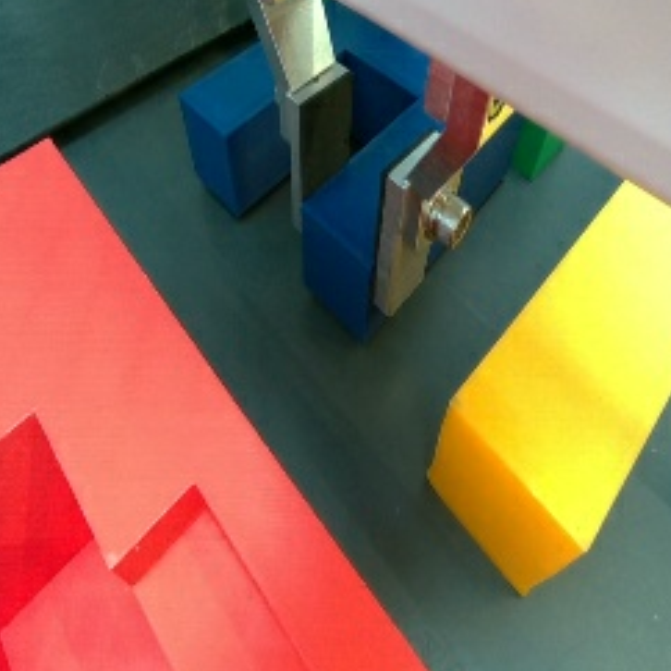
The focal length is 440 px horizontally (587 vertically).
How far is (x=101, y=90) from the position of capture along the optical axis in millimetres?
209

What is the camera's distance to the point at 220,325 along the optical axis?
0.530ft

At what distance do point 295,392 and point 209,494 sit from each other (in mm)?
73

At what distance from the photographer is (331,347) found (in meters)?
0.158

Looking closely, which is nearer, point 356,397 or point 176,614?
point 176,614

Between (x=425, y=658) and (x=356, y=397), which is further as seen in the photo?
(x=356, y=397)

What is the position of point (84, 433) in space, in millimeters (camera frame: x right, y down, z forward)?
(-49, 14, 83)

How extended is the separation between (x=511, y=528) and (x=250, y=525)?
6.9 cm

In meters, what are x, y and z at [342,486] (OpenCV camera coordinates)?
(0.002, 0.035, 0.135)

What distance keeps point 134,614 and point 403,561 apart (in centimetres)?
7.3

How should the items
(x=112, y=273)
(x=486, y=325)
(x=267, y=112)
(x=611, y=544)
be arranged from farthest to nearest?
(x=267, y=112) → (x=486, y=325) → (x=611, y=544) → (x=112, y=273)

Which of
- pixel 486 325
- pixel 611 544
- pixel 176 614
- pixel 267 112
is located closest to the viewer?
pixel 176 614

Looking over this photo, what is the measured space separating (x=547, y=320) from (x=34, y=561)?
0.458ft

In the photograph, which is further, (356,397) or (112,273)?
(356,397)

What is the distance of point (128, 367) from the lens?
0.089 m

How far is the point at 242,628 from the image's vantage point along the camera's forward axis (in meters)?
0.077

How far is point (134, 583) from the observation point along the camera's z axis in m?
0.079

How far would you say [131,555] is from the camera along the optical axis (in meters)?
0.075

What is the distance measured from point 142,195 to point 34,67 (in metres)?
0.068

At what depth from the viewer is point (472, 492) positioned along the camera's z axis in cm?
11.7

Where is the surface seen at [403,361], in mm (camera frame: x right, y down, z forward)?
(24, 7, 156)

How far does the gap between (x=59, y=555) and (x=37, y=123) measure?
0.521ft

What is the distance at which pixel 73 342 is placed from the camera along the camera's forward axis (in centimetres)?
9.2
